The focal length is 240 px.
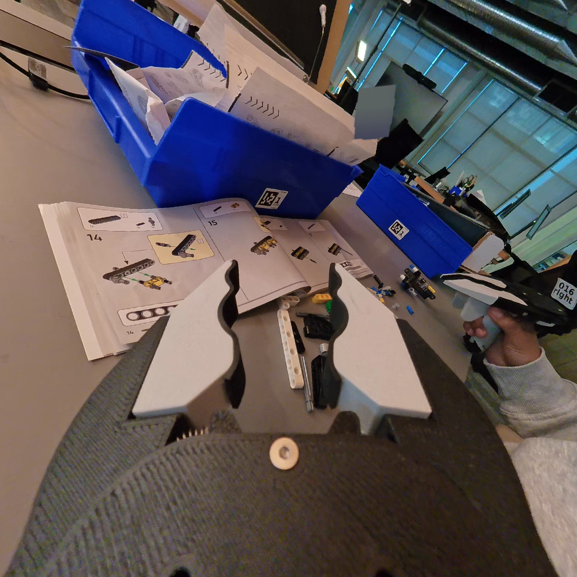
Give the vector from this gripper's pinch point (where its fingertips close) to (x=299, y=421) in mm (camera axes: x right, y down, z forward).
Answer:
(8, 108, 19)

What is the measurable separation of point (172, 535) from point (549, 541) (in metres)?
0.298

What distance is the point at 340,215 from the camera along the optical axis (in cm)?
51.2

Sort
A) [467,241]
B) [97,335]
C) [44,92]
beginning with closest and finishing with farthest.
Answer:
[97,335] → [44,92] → [467,241]

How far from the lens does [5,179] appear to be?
0.552 feet

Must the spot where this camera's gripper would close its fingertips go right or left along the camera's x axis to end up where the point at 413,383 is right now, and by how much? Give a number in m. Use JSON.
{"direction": "right", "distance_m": 0.035}

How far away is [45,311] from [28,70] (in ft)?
0.965

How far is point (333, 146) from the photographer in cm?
28.1

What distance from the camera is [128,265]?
0.175 metres

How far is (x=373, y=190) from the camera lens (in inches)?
23.36

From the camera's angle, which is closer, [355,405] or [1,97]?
[355,405]

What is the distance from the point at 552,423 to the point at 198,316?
50.2 cm

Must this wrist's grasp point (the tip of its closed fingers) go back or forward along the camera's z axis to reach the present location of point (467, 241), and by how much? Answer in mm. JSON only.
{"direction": "forward", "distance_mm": 383}

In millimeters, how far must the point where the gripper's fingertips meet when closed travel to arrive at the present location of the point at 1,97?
302

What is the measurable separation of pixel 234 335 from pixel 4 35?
0.470 meters

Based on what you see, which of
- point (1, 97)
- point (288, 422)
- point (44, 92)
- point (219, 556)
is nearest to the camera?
point (219, 556)

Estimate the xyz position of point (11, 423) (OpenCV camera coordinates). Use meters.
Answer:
(-0.117, 0.057, 0.102)

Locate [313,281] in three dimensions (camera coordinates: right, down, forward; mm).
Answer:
(29, -8, 282)

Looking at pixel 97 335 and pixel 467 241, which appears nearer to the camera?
pixel 97 335

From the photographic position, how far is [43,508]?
0.046 metres

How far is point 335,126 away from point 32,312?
0.929 ft

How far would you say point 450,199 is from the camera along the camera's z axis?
5.155 feet

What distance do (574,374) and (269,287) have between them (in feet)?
12.131

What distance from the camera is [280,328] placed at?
8.53 inches

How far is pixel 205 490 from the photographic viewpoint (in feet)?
0.147

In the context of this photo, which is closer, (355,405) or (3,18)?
(355,405)

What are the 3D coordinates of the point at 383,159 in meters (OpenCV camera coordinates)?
(0.948, -1.297, 2.427)
